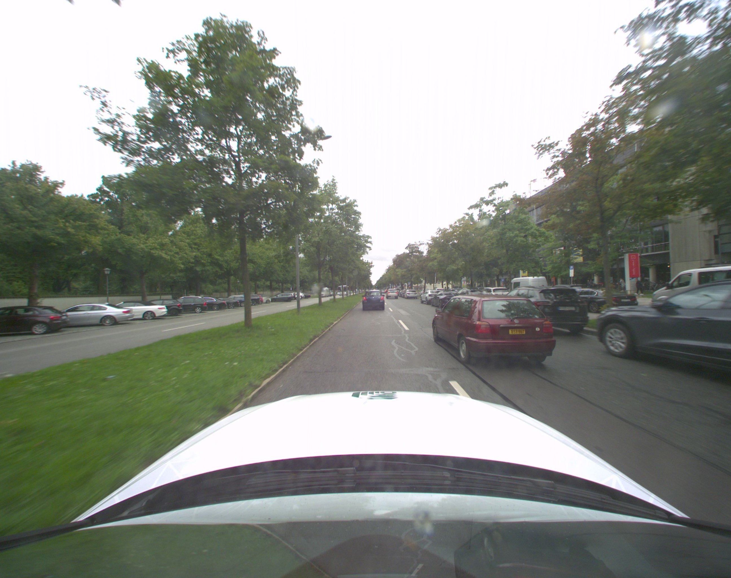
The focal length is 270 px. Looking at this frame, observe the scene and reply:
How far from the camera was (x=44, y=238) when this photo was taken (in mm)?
15304

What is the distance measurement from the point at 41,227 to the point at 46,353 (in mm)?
13052

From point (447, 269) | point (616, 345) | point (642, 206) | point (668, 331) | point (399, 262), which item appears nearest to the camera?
point (668, 331)

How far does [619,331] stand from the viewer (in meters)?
6.00

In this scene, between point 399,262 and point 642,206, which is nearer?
point 642,206

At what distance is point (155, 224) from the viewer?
2565cm

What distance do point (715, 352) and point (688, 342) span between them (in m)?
0.37

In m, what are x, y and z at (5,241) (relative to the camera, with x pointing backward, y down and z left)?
(-14.84, -2.47, 19.81)

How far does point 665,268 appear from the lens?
31972 mm

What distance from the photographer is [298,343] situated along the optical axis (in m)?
7.04

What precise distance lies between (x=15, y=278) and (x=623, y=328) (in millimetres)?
52087

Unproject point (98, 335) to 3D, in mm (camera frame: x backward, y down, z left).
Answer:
(-12167, 2124, 12087)

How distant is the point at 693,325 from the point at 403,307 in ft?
59.9

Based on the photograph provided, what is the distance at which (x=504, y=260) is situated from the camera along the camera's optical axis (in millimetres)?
16461

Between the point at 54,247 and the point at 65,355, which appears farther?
the point at 54,247

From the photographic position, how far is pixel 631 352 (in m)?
5.79

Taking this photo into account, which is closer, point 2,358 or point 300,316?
point 2,358

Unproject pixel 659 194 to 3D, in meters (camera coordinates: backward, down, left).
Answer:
(-8.53, -2.85, -9.00)

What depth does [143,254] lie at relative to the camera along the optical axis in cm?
2453

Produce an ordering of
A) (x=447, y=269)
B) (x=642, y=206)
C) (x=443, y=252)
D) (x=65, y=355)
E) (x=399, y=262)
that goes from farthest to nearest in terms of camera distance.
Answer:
1. (x=399, y=262)
2. (x=447, y=269)
3. (x=443, y=252)
4. (x=642, y=206)
5. (x=65, y=355)

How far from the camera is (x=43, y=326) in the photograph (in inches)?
540

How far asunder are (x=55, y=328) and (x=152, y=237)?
510 inches

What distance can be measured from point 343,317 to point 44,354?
1088 centimetres
